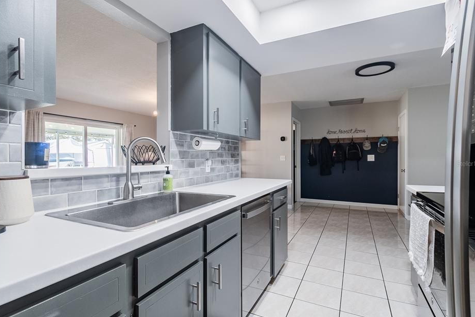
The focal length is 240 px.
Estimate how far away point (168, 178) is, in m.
1.827
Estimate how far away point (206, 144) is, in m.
2.100
